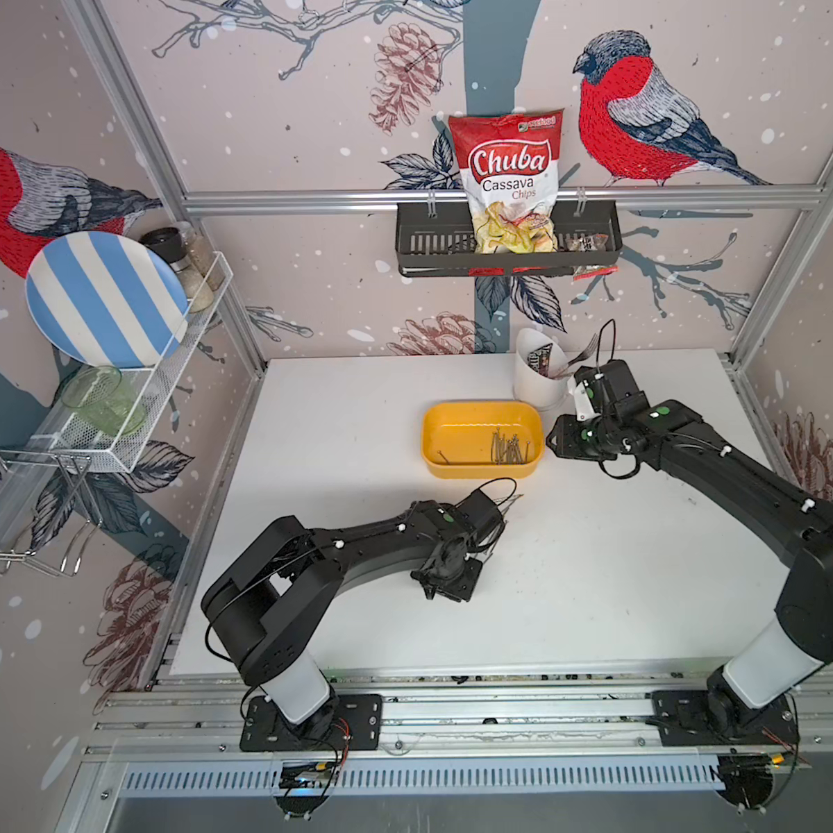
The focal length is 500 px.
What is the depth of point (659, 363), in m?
1.241
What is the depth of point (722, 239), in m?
1.069
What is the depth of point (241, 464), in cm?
106.1
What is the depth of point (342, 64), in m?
0.806
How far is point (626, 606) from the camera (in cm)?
86.1
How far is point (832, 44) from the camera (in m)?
0.784
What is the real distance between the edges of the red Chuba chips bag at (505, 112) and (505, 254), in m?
0.218
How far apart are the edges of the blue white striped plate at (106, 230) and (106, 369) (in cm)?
20.9
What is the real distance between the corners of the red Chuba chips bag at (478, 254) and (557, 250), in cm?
14.0
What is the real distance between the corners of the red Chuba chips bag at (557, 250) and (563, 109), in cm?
21.8
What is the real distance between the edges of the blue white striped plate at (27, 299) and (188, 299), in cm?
19.9
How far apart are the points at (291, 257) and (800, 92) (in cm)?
98.9
